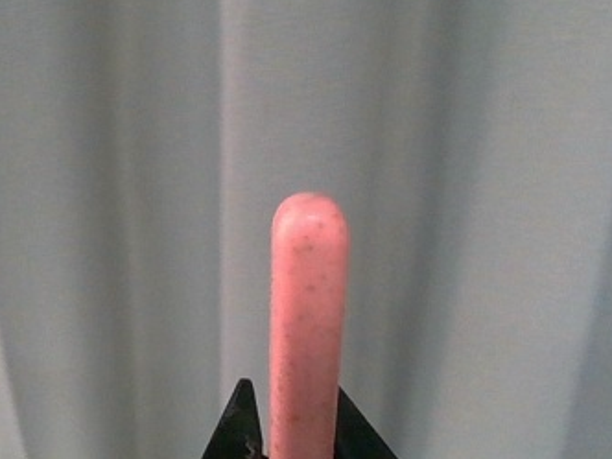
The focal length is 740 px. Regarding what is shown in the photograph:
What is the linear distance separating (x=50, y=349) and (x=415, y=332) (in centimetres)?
23.3

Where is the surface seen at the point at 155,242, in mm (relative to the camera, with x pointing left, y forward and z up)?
(100, 480, -9)

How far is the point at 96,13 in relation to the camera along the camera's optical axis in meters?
0.384

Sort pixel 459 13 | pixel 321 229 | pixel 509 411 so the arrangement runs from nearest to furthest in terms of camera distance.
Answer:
pixel 321 229
pixel 459 13
pixel 509 411

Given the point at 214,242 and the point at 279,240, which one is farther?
the point at 214,242

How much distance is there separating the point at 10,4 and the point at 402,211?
238 millimetres

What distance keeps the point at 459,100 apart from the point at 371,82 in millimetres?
45

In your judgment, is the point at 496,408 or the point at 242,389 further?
the point at 496,408

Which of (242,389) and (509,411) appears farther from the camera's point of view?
(509,411)

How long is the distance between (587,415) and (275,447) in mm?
343

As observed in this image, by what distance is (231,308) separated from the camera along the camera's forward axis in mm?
409

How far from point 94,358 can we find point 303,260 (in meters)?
0.446

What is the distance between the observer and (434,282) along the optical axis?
41.6 cm

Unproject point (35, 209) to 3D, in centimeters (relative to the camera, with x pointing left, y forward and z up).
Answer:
(16.0, 42.0, 1.2)

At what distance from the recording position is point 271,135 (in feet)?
1.179

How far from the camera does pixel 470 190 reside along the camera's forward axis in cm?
37.9

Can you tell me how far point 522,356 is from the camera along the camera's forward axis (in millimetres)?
381

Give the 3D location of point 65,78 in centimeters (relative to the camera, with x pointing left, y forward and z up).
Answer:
(13.3, 39.5, 8.4)

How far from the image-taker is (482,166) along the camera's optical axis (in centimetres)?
36.9

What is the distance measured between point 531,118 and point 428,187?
7.8cm

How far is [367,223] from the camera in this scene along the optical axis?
408 mm

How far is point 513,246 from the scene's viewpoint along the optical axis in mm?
365

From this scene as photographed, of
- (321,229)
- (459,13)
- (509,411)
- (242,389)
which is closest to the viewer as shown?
(321,229)
